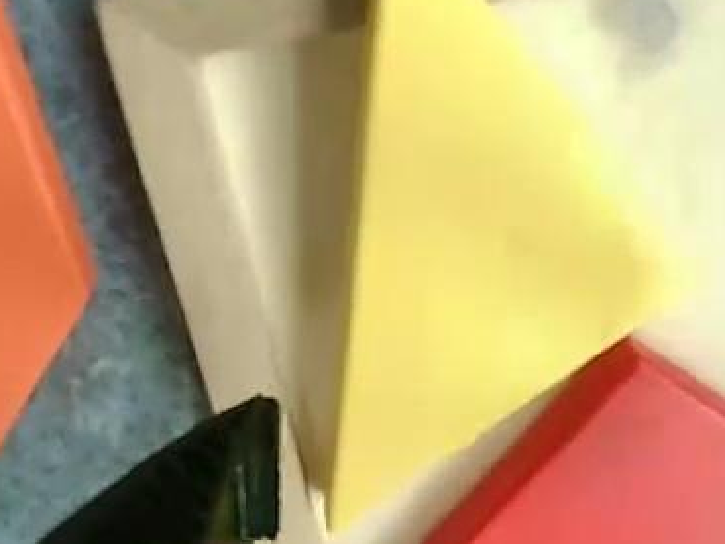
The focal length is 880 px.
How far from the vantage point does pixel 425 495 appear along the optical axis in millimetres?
145

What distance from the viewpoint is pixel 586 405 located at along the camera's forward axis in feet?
0.436

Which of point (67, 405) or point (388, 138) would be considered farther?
point (67, 405)

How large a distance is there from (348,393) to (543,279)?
0.103 feet

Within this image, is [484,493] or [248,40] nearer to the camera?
[248,40]

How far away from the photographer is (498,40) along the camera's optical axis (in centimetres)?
10.7

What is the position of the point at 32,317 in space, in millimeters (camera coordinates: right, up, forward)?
(-46, -6, 123)

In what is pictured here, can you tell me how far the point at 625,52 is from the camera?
0.387 ft

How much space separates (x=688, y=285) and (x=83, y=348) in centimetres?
9.1

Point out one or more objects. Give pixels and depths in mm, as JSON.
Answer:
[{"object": "red triangle", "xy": [613, 515], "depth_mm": 138}]

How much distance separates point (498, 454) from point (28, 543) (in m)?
0.080

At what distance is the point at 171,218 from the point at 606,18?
6.3 cm

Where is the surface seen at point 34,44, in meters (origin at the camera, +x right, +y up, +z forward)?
(-0.044, 0.030, 0.117)

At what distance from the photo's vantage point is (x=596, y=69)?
0.390ft

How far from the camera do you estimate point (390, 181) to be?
0.111m

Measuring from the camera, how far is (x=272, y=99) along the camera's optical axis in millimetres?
118

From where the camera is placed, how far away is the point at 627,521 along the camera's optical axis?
0.139 m
